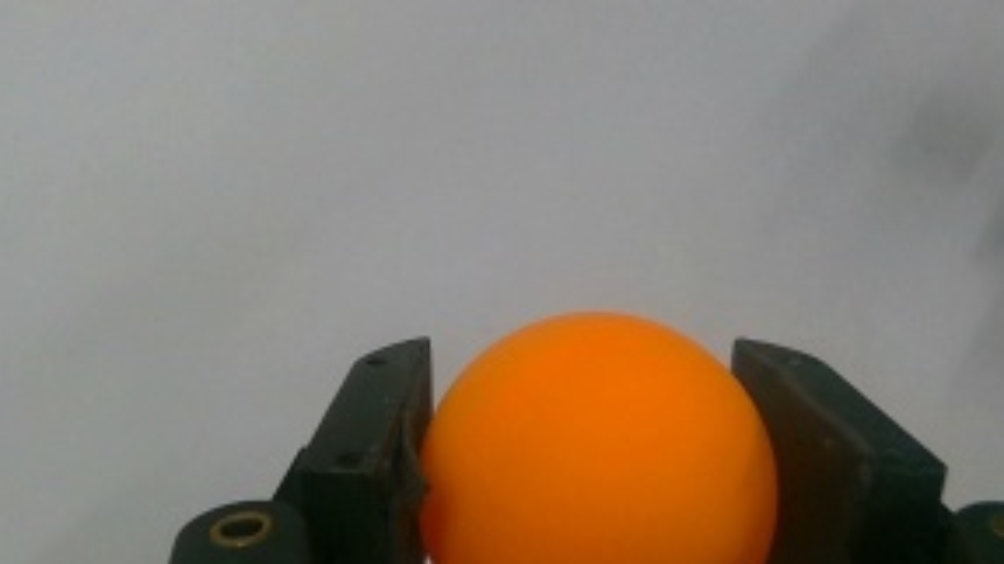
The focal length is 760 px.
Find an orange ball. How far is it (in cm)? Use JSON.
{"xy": [599, 509], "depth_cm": 7.8}
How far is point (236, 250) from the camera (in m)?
0.22
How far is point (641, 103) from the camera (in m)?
0.27
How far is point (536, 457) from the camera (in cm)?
8.0
